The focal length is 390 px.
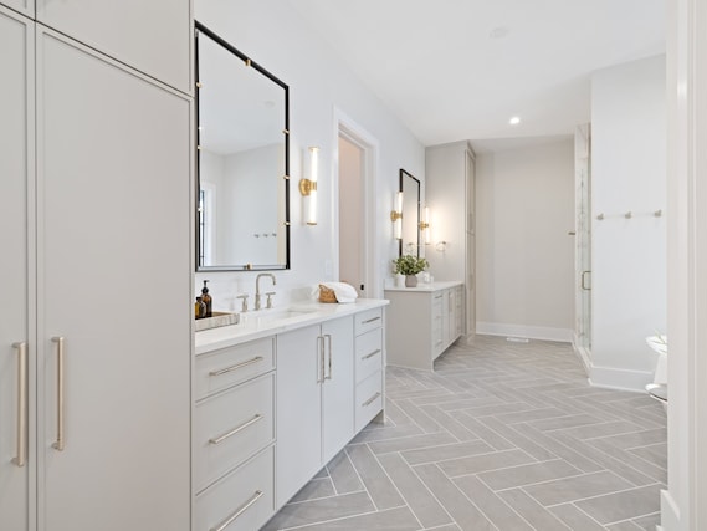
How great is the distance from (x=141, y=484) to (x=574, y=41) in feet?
13.2

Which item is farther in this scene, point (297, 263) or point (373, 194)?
point (373, 194)

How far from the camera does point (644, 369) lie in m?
3.63

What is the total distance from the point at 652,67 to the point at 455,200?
264 cm

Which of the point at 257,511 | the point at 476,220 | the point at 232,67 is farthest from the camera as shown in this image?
the point at 476,220

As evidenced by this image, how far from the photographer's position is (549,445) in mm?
2562

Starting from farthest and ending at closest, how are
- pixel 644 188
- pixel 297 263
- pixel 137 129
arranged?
pixel 644 188 > pixel 297 263 > pixel 137 129

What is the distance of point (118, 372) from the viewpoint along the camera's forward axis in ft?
3.25

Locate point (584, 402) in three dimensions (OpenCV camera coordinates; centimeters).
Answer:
(195, 116, 339)

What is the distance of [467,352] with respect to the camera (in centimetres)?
519

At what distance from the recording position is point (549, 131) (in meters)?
5.38

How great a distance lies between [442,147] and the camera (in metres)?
5.90

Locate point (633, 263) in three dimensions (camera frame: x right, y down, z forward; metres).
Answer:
(2.54, -0.02, 3.67)

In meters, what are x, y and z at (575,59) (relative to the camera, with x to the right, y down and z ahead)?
(1.95, -1.81, 3.51)

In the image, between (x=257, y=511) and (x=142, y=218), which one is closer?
(x=142, y=218)

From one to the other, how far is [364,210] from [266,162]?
5.91 feet

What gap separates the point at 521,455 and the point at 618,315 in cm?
207

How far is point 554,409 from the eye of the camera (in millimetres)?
3209

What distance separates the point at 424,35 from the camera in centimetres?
306

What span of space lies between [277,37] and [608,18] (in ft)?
7.94

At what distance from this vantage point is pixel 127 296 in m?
1.02

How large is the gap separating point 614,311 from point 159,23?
415cm

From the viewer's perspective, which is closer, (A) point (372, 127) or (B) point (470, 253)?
(A) point (372, 127)
